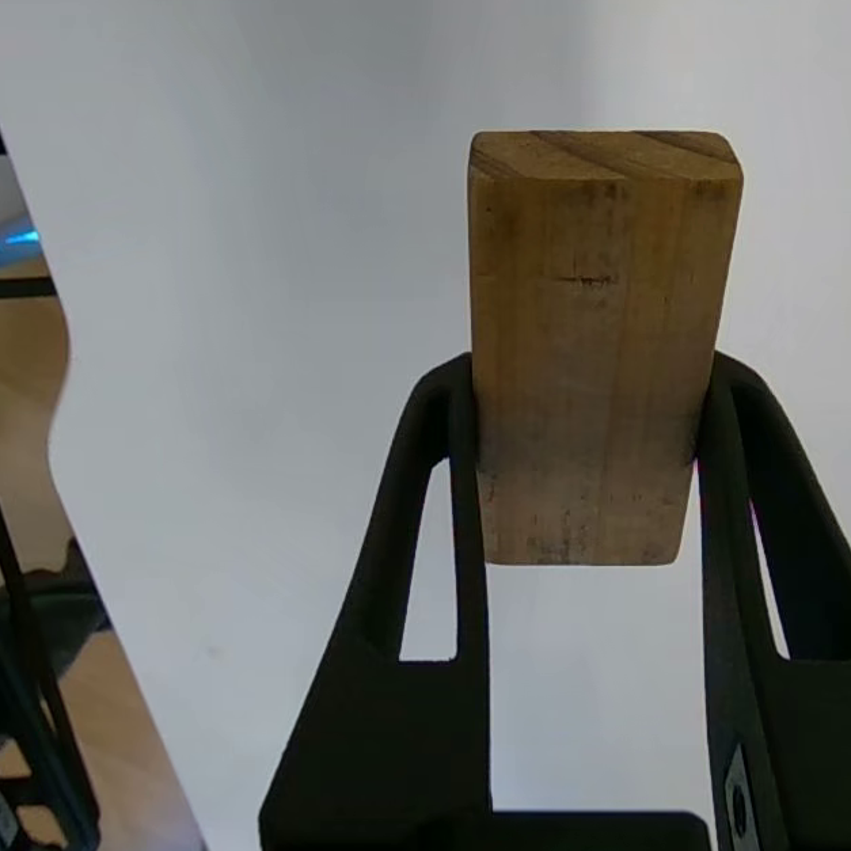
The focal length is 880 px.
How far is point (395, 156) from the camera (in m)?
0.28
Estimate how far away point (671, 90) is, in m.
0.27
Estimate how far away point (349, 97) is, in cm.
27.2
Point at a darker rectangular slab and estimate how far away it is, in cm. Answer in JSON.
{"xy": [596, 337], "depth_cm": 10.2}
